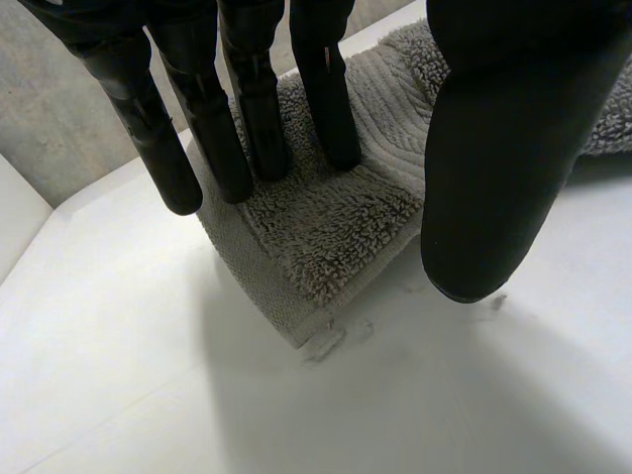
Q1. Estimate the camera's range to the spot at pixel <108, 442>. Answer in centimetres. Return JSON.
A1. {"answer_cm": 14.3}

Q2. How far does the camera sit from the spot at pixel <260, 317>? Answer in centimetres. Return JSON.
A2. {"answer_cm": 16.4}

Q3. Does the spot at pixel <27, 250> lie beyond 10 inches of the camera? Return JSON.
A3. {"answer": true}

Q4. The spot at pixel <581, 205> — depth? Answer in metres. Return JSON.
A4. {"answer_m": 0.136}

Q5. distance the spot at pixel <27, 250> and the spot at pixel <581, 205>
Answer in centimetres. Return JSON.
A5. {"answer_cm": 53.0}

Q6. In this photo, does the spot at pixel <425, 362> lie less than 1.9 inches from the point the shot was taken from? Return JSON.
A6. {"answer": false}

